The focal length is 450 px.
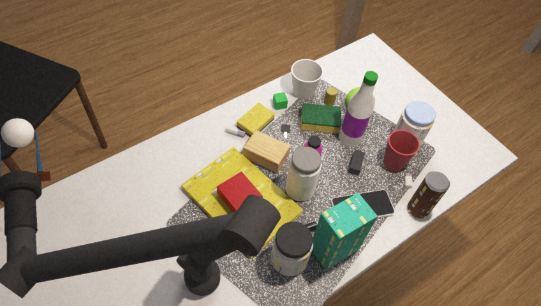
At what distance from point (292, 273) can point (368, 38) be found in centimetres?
81.3

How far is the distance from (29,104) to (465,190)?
143.3 centimetres

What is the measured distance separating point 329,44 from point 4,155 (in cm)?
171.3

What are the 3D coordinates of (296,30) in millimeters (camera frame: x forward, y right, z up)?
(2575, 151, 703)

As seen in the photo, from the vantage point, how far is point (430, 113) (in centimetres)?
108.4

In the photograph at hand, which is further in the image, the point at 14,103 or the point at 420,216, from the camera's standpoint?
the point at 14,103

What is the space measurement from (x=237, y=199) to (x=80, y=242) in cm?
35.2

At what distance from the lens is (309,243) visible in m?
0.89

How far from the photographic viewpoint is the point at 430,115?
108.0 cm

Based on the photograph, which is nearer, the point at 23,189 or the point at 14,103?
the point at 23,189

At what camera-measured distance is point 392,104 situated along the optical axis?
4.132ft

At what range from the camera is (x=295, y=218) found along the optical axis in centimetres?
103.8

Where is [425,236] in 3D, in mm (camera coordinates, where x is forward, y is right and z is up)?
(1888, 652, -349)

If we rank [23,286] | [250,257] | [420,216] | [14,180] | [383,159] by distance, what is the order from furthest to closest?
1. [383,159]
2. [420,216]
3. [250,257]
4. [14,180]
5. [23,286]

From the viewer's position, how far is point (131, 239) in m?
0.65

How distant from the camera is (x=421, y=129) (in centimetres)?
108.0

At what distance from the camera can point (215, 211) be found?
3.352 ft

